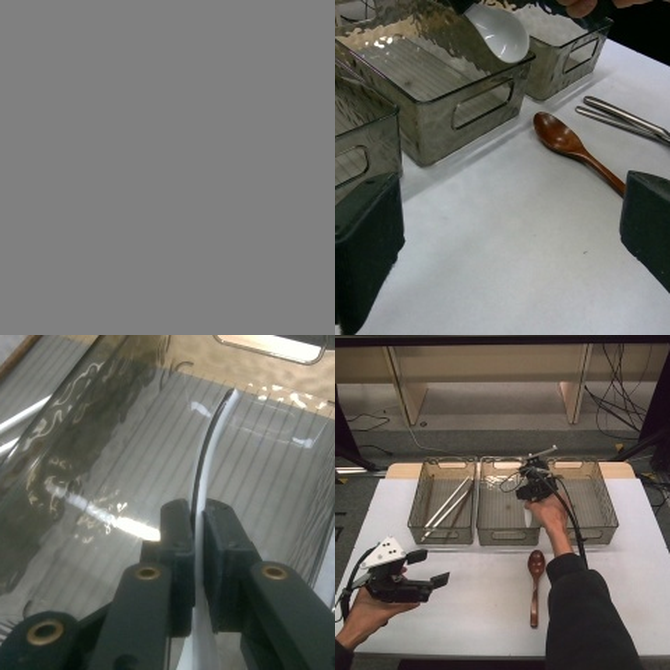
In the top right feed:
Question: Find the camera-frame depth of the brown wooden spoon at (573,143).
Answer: 32.9 centimeters, roughly.

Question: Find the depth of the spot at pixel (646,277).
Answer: 25.0 centimeters, roughly.

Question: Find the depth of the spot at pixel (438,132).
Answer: 27.0 centimeters, roughly.

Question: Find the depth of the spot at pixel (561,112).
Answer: 39.3 centimeters, roughly.

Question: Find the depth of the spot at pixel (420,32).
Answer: 44.5 centimeters, roughly.

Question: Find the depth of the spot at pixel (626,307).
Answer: 22.9 centimeters, roughly.

